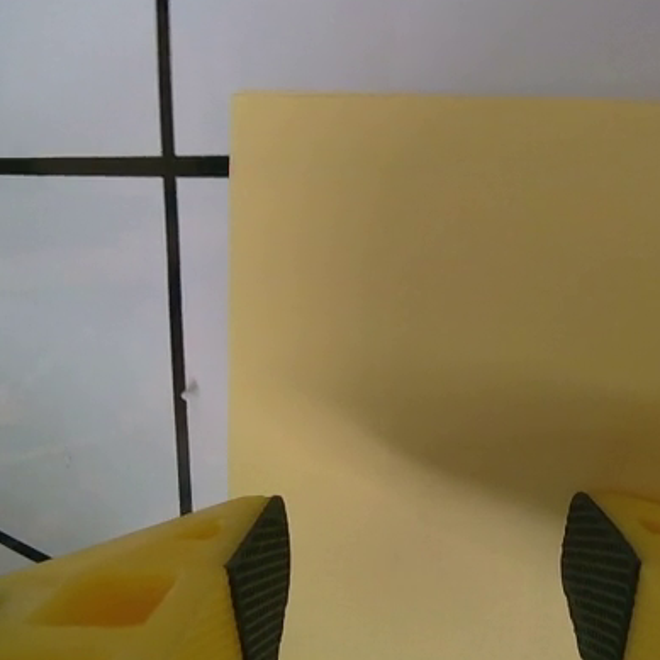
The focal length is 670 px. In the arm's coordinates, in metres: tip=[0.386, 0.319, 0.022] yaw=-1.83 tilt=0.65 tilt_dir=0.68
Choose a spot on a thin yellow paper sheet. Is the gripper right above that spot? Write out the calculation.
Thin yellow paper sheet: at (509, 302)
Spot straight below the gripper: (467, 499)
Offset right in the image ~ 0.008 m
Offset up in the image ~ 0.031 m
Image right, in the arm's axes = (cos(yaw), sin(yaw)) = (cos(-1.83), sin(-1.83)) = (-0.256, -0.967)
Image up, in the arm's axes = (-sin(yaw), cos(yaw)) = (0.967, -0.256)
Move = offset right * image right + offset up * image up = 0.008 * (-0.256, -0.967) + 0.031 * (0.967, -0.256) = (0.028, -0.016) m
Goal = tip + move = (0.386, 0.319) + (0.028, -0.016) = (0.414, 0.303) m
Length of the move = sqrt(0.028**2 + (-0.016)**2) = 0.032 m
Lined up (within 0.02 m)? 0.032 >= 0.02, so no
